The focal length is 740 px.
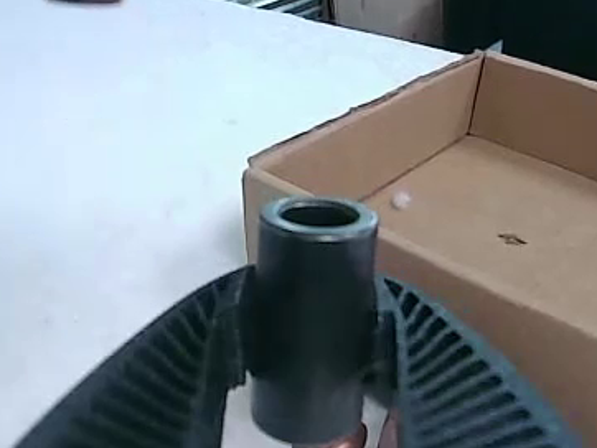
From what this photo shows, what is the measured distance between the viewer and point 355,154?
0.29m

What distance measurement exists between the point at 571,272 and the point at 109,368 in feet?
0.66

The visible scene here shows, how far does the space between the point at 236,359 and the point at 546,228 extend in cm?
20.1

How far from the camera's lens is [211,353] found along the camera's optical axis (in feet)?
0.36

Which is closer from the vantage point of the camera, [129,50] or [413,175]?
[413,175]

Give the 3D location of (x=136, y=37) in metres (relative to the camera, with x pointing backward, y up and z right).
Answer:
(-0.482, 0.121, -0.105)

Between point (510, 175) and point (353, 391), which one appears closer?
point (353, 391)

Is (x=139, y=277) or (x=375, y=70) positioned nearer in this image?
(x=139, y=277)

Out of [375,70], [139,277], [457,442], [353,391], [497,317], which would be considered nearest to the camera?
[457,442]

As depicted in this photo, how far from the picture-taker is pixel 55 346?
237 mm

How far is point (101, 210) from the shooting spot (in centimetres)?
30.5

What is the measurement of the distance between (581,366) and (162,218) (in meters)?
0.18

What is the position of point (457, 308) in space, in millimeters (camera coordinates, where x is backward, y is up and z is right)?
(-201, -23, 43)

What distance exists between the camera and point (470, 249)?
0.27 m

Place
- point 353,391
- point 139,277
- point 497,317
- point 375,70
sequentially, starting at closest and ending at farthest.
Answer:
point 353,391 < point 497,317 < point 139,277 < point 375,70

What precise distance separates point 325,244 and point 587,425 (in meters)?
0.11

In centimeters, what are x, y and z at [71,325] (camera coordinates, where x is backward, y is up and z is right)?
(-24.6, -3.2, -7.2)

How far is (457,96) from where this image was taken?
0.33 m

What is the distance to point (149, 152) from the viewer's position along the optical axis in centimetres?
34.8

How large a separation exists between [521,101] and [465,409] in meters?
0.26

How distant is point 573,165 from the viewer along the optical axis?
1.053 feet

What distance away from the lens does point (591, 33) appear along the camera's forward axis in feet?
2.12

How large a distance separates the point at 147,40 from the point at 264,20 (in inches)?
3.45
